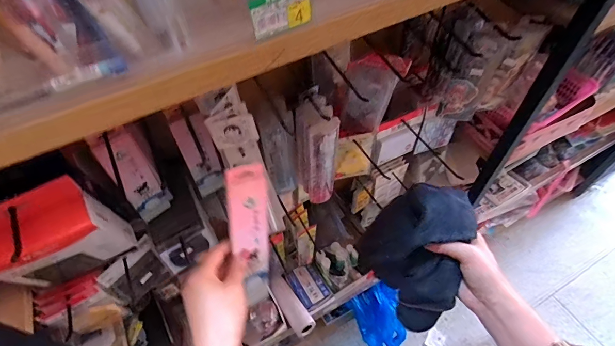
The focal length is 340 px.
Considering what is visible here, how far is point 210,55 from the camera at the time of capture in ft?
0.886

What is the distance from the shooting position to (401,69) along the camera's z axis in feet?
1.667

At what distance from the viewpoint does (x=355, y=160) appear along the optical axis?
72.0 cm

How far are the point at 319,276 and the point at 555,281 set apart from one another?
1.080 m

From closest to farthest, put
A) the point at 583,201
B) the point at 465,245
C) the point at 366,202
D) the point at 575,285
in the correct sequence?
1. the point at 465,245
2. the point at 366,202
3. the point at 575,285
4. the point at 583,201

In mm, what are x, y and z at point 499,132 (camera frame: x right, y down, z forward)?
(450, -95, 793)

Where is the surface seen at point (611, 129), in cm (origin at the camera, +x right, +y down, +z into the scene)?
(114.0, -16.2, 127.1)

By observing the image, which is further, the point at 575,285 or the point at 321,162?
the point at 575,285

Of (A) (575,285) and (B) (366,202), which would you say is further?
(A) (575,285)

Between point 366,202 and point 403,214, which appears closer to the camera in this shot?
point 403,214

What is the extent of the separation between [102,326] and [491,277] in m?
0.708

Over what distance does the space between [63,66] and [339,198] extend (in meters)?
0.851

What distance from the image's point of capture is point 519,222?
1459mm

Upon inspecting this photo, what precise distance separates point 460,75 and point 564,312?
1263 mm

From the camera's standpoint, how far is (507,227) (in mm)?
1455

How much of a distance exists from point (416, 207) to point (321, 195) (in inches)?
8.22

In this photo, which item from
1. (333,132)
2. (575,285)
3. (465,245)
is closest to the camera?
(465,245)

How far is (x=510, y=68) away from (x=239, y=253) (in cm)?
56.6

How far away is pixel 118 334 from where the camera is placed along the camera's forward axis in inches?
26.99

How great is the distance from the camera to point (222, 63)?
276 mm

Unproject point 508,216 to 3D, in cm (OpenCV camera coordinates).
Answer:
(85.9, 18.4, 144.5)

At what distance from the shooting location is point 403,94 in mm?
771

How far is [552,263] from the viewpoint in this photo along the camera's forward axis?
56.11 inches
